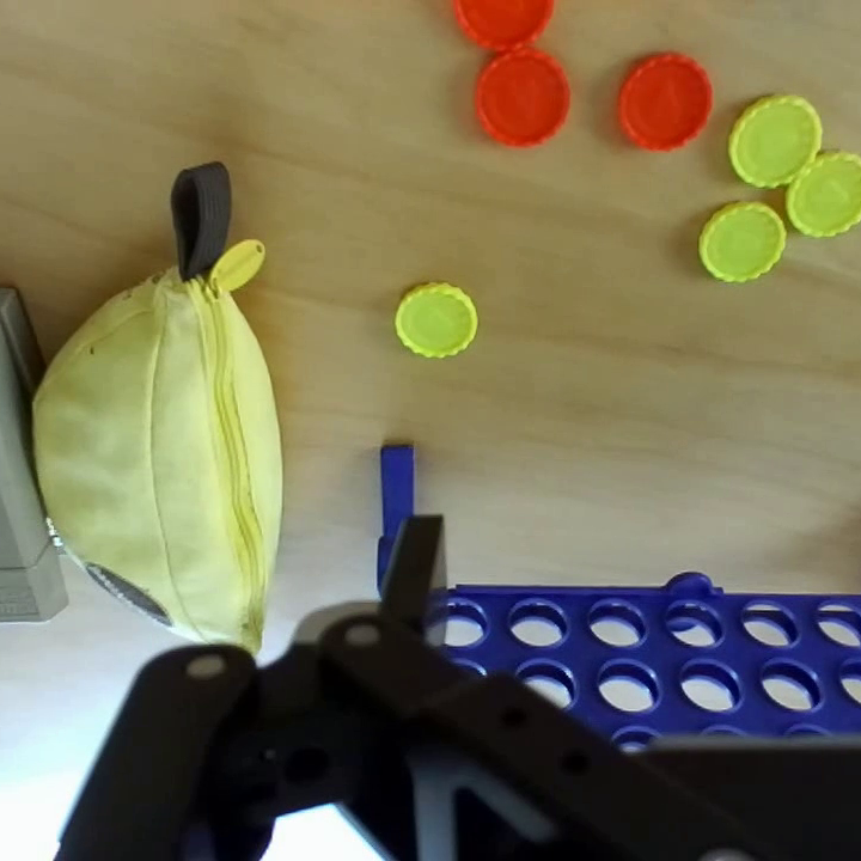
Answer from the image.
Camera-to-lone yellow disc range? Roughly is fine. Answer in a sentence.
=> I'd say 0.35 m.
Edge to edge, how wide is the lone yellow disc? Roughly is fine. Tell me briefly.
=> Best guess: 0.03 m.
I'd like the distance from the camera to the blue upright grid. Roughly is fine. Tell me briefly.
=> Close to 0.37 m.
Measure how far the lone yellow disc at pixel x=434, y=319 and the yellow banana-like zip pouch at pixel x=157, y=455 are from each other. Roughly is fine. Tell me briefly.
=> Roughly 0.12 m in a straight line.
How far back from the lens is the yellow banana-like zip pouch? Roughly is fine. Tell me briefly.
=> 0.33 m.
